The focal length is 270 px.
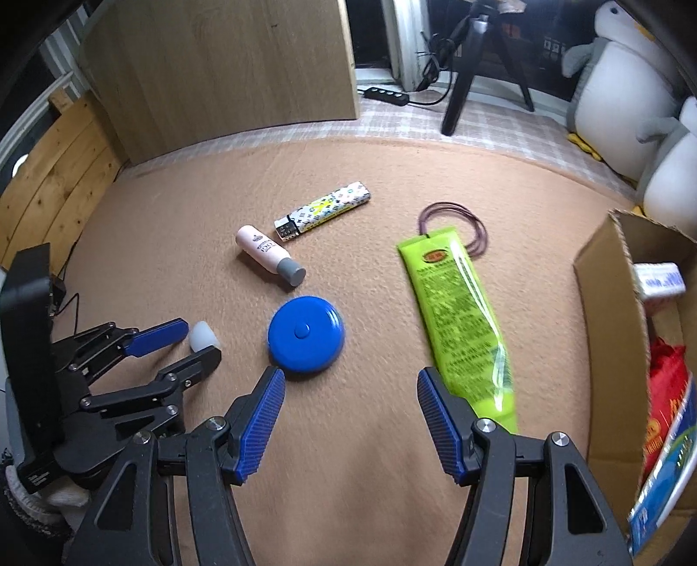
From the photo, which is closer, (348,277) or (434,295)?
(434,295)

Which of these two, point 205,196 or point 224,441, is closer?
point 224,441

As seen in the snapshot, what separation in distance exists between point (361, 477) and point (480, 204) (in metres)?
0.22

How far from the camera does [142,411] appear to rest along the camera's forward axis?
106 millimetres

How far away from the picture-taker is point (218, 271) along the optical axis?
0.715 ft

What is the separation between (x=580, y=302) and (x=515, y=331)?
6.8 cm

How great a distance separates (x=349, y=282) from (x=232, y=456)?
0.471ft

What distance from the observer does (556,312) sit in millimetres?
151

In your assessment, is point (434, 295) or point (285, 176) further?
point (285, 176)

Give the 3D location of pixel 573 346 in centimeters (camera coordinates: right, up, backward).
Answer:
(15.7, -3.1, -13.8)

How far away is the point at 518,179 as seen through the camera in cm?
20.1

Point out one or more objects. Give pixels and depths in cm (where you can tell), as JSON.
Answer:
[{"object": "blue disc", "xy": [306, 334], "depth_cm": 16.5}, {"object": "cardboard box", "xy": [610, 348]}]

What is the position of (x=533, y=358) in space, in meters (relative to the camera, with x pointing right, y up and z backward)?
(0.120, -0.037, -0.143)

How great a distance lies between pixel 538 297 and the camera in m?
0.16

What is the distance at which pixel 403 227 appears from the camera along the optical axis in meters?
0.20

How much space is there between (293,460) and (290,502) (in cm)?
3.1

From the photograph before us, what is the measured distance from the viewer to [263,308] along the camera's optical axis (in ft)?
0.64

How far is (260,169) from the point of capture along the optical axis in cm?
26.8
